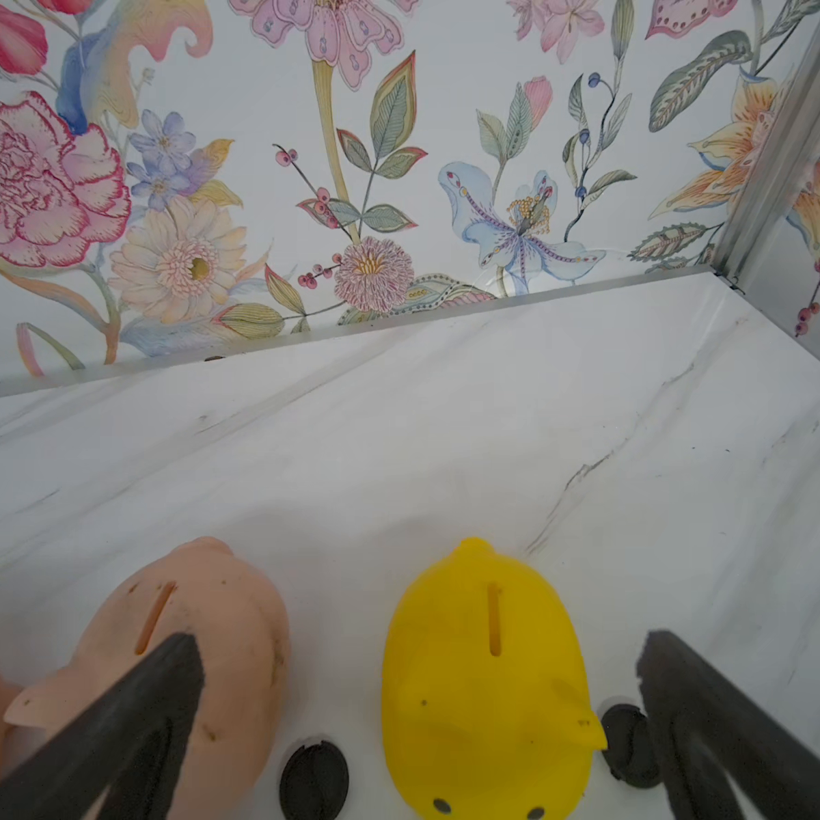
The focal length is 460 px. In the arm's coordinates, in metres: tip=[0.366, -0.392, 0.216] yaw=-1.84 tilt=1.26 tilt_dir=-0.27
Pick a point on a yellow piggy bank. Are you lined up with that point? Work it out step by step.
Yellow piggy bank: pixel (482, 682)
Where the gripper would land if lowered vertically: (424, 766)
Gap right in the picture ≈ 0.023 m
Gap up in the picture ≈ 0.023 m
Picture right, in the arm's axes = (cos(yaw), sin(yaw)) = (cos(-1.84), sin(-1.84)) = (-0.266, -0.964)
Picture up, in the arm's axes = (-sin(yaw), cos(yaw)) = (0.964, -0.266)
Move = gap right · picture right + gap up · picture up = 0.023 · (-0.266, -0.964) + 0.023 · (0.964, -0.266) = (0.016, -0.028) m
Target = tip + move = (0.366, -0.392) + (0.016, -0.028) = (0.382, -0.420) m
Length of the move = √(0.016² + (-0.028)²) = 0.032 m
Lined up (within 0.02 m)? 0.032 ≥ 0.02, so no
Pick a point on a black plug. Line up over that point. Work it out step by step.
Black plug: pixel (313, 777)
Where the gripper would land if lowered vertically: (424, 766)
Gap right in the picture ≈ -0.059 m
Gap up in the picture ≈ 0.010 m (measured in the arm's xy plane; from this camera angle, the point appears below the landing spot)
Picture right, in the arm's axes = (cos(yaw), sin(yaw)) = (cos(-1.84), sin(-1.84)) = (-0.266, -0.964)
Picture up, in the arm's axes = (-sin(yaw), cos(yaw)) = (0.964, -0.266)
Move = gap right · picture right + gap up · picture up = -0.059 · (-0.266, -0.964) + 0.010 · (0.964, -0.266) = (0.025, 0.054) m
Target = tip + move = (0.366, -0.392) + (0.025, 0.054) = (0.391, -0.338) m
Length of the move = √(0.025² + 0.054²) = 0.060 m
Lined up already (within 0.02 m)? 0.060 ≥ 0.02, so no
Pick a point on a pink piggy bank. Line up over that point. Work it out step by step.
Pink piggy bank: pixel (212, 624)
Where the gripper would land if lowered vertically: (424, 766)
Gap right in the picture ≈ -0.096 m
Gap up in the picture ≈ 0.049 m
Picture right, in the arm's axes = (cos(yaw), sin(yaw)) = (cos(-1.84), sin(-1.84)) = (-0.266, -0.964)
Picture up, in the arm's axes = (-sin(yaw), cos(yaw)) = (0.964, -0.266)
Move = gap right · picture right + gap up · picture up = -0.096 · (-0.266, -0.964) + 0.049 · (0.964, -0.266) = (0.073, 0.080) m
Target = tip + move = (0.366, -0.392) + (0.073, 0.080) = (0.439, -0.312) m
Length of the move = √(0.073² + 0.080²) = 0.108 m
Lined up already (within 0.02 m)? 0.108 ≥ 0.02, so no
